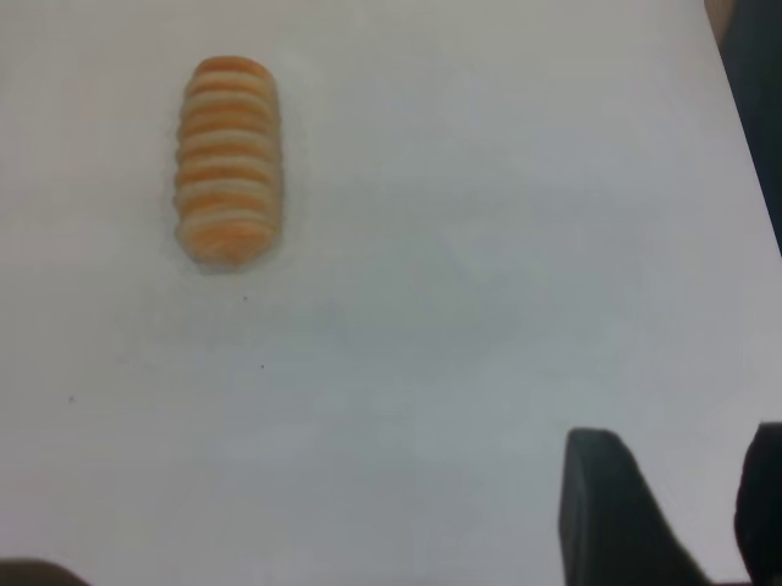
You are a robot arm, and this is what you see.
How far should the jaws open to grab the bread at <230, 161> in metres? 0.064 m
i need the depth for the bread at <230, 161>
Answer in metres. 0.442 m
